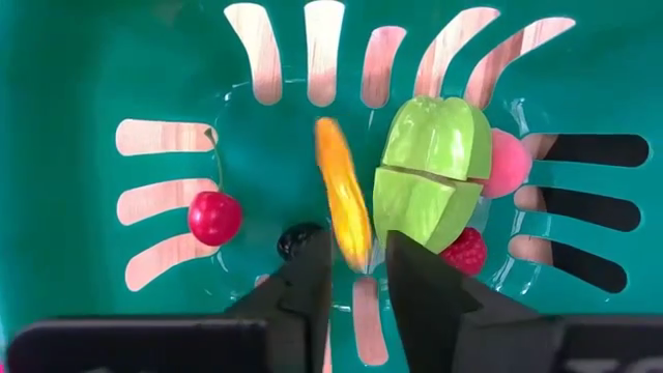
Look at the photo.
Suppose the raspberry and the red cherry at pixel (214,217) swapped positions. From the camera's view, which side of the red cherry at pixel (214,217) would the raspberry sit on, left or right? left
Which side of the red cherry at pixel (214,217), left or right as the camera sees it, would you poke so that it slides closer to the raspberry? left
